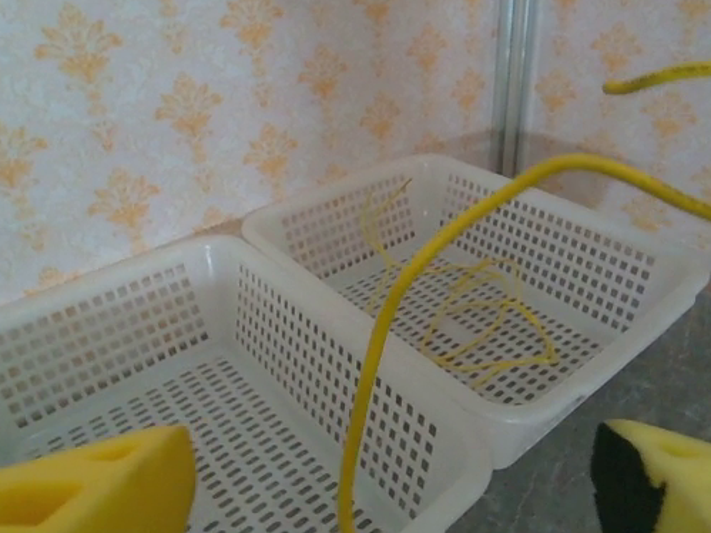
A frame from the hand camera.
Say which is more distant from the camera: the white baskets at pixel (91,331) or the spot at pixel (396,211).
the spot at pixel (396,211)
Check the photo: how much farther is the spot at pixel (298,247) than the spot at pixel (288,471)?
16 centimetres
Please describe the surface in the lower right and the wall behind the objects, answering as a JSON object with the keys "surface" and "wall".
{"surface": "dark grey, mottled", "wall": "pale with an orange floral or damask-like pattern"}
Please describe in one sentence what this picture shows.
Two white perforated plastic baskets stand side by side on a dark grey surface against a patterned wall, the farther one containing thin yellow cord or wire, while a thicker yellow cable crosses the foreground and yellow gripper fingers appear at the lower edges.
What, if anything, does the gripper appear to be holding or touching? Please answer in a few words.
Nothing visible between its fingers.
